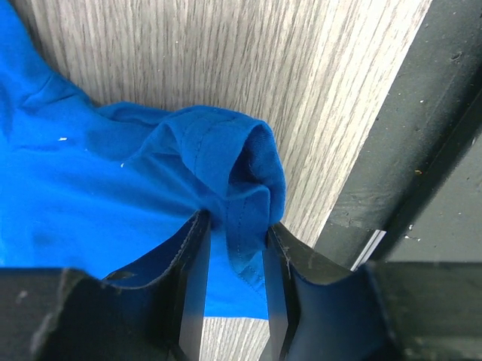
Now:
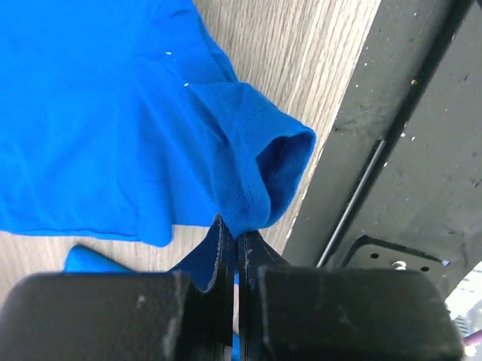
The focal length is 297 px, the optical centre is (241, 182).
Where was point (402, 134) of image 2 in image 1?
[406, 236]
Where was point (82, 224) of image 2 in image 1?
hidden
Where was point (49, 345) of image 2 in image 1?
on the gripper
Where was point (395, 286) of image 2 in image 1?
on the gripper
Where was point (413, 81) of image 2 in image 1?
[416, 171]
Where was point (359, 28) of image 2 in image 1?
[354, 130]
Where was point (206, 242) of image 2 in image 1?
on the gripper
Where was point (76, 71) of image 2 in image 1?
out of view
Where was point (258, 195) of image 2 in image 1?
moved
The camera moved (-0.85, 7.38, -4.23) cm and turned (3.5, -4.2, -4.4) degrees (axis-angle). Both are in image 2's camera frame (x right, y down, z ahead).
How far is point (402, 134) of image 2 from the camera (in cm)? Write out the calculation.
Match in image 1: (406, 236)
Lens distortion: small
Corrected for the turn = (406, 236) rotated by (-3.5, 4.2, 4.4) degrees = (433, 272)
Shift in y = 272 − 134 = 138 px
Pixels from centre = 272 − 182 = 90 px
Depth = (focal length × move down − pixels from centre × move ahead) / shift = (297 × 7.38 − 90 × (-4.23)) / 138 = (2191.86 − (-380.7)) / 138 = 2572.56 / 138 = 18.6 cm
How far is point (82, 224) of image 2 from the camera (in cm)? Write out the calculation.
Match in image 1: hidden, so can't triangulate
Estimated depth ≈ 26.2 cm
